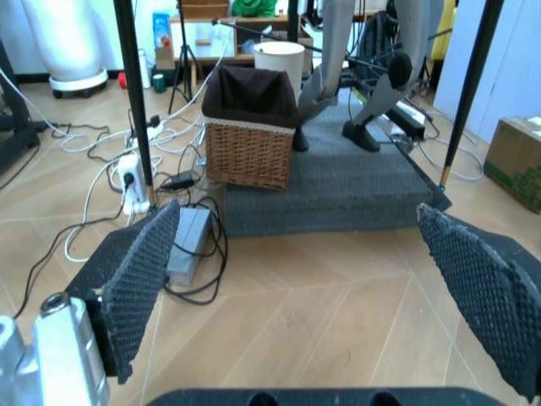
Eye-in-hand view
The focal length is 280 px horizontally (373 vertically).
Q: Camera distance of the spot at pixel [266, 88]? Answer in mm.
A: ~1250 mm
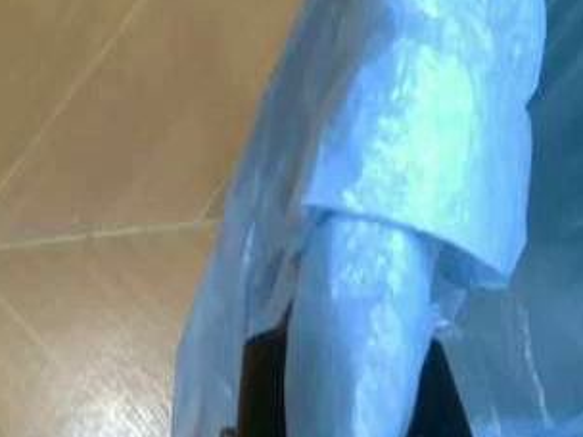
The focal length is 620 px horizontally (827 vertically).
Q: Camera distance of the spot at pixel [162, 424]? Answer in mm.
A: ~480 mm
